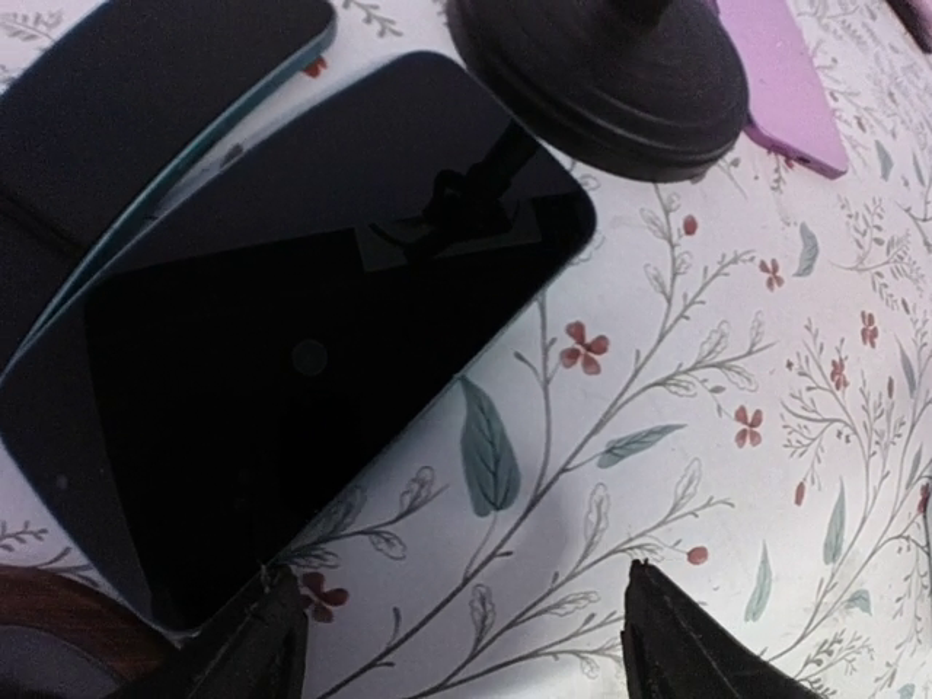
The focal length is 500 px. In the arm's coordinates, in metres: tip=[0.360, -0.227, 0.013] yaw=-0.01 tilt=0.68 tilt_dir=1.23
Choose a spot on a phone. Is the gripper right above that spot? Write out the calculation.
Phone: pixel (791, 123)
Spot straight below the gripper: (450, 578)
Offset right in the image: about 0.140 m
Offset up in the image: about 0.151 m
Image right, in the arm's axes = (cos(yaw), sin(yaw)) = (cos(-0.01), sin(-0.01)) = (1.000, -0.010)
Image up, in the arm's axes = (-sin(yaw), cos(yaw)) = (0.010, 1.000)
Move = offset right * image right + offset up * image up = 0.140 * (1.000, -0.010) + 0.151 * (0.010, 1.000) = (0.142, 0.150) m
New position = tip + move = (0.360, -0.227) + (0.142, 0.150) = (0.502, -0.077) m
Length of the move = sqrt(0.142^2 + 0.150^2) = 0.207 m
Lined up (within 0.02 m)? 0.207 >= 0.02, so no
